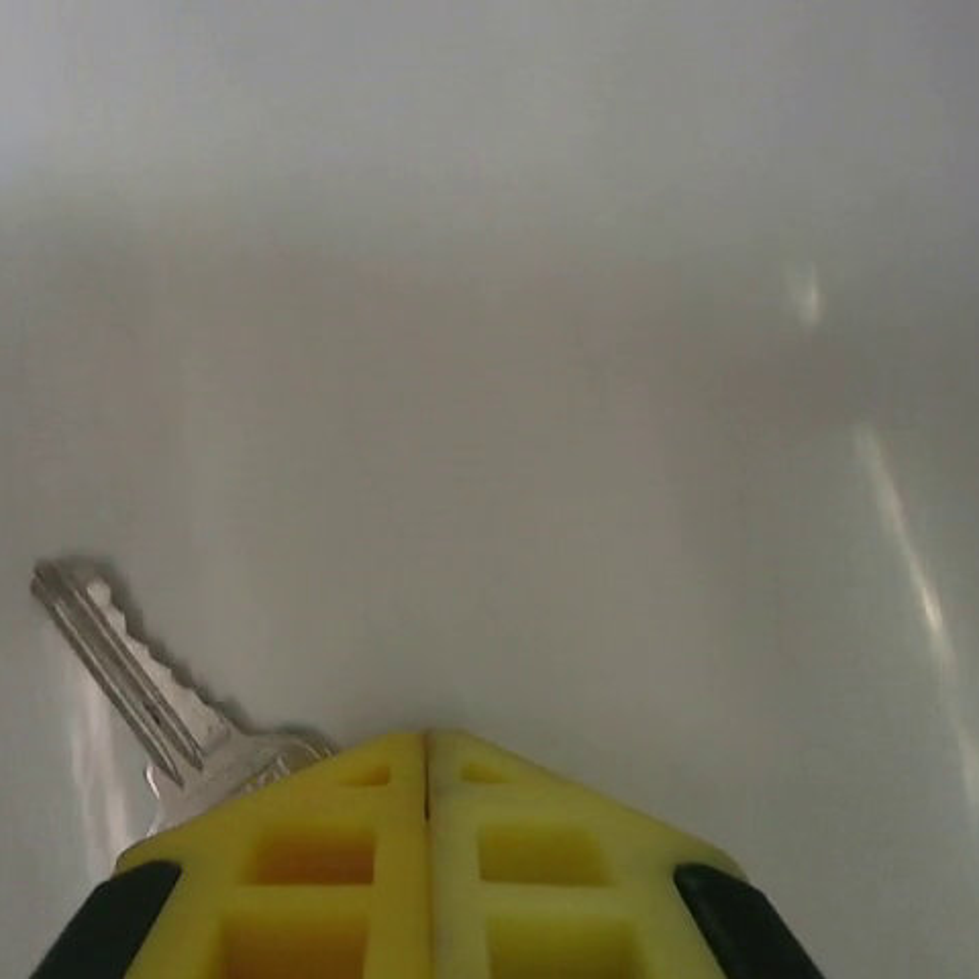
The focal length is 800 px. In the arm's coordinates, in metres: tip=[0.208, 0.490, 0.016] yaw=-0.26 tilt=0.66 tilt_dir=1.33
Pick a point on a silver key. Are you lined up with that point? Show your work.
Silver key: pixel (135, 663)
Going straight down, the gripper lands at: (427, 773)
Error right in the image ≈ -0.036 m
Error up in the image ≈ 0.012 m
Image right, in the arm's axes = (cos(yaw), sin(yaw)) = (cos(-0.26), sin(-0.26)) = (0.966, -0.257)
Image up, in the arm's axes = (-sin(yaw), cos(yaw)) = (0.257, 0.966)
Move = error right · image right + error up · image up = -0.036 · (0.966, -0.257) + 0.012 · (0.257, 0.966) = (-0.032, 0.021) m
Goal = tip + move = (0.208, 0.490) + (-0.032, 0.021) = (0.176, 0.511) m
Length of the move = √((-0.032)² + 0.021²) = 0.038 m
Lined up (within 0.02 m)? 0.038 ≥ 0.02, so no
